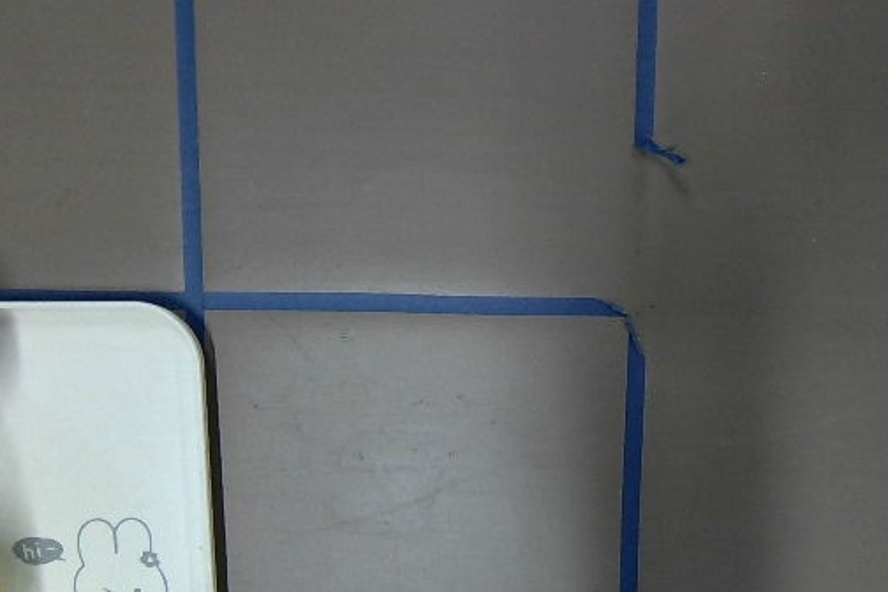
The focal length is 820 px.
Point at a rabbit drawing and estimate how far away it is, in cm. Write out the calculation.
Location: (113, 573)
Endpoints: (78, 571), (161, 571)
Size in pixels = 161 - 78 = 83 px
Physical size: about 4.7 cm
Depth = focal length * physical size / size in pixels = 820 * 4.7 / 83 = 46.4 cm
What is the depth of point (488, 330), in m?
0.44
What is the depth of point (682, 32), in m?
0.42
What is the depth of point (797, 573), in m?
0.46
